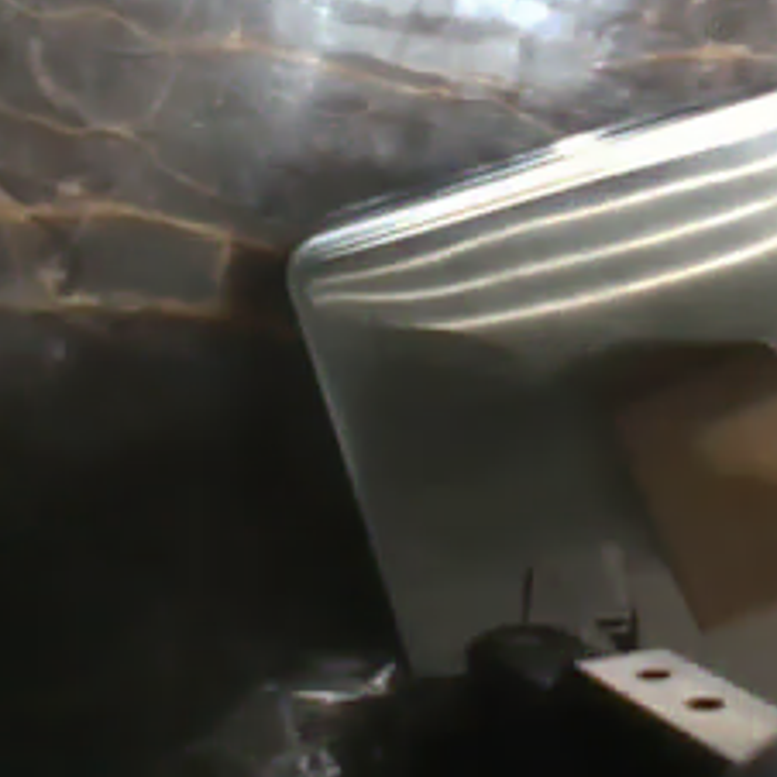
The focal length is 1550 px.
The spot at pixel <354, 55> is 0.0 cm above the counter.
